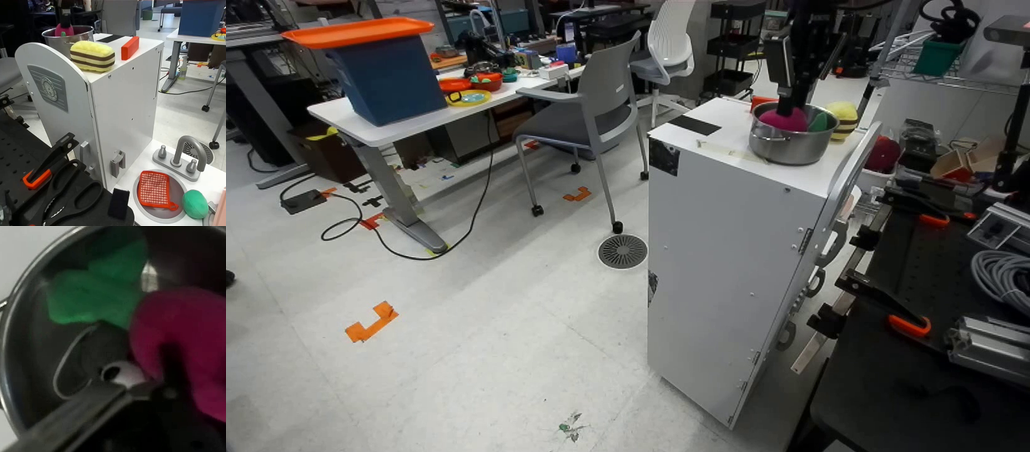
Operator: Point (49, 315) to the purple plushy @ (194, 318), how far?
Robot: Approximately 6.7 cm
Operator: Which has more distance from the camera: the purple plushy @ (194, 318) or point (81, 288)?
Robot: Point (81, 288)
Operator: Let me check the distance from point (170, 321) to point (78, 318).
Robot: Approximately 4.8 cm
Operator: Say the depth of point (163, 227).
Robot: Approximately 19.3 cm
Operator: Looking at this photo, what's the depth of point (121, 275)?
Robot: Approximately 20.5 cm
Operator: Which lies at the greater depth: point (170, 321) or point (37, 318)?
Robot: Point (37, 318)
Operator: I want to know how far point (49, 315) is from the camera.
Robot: Approximately 20.0 cm
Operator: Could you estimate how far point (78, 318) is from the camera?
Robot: Approximately 19.8 cm
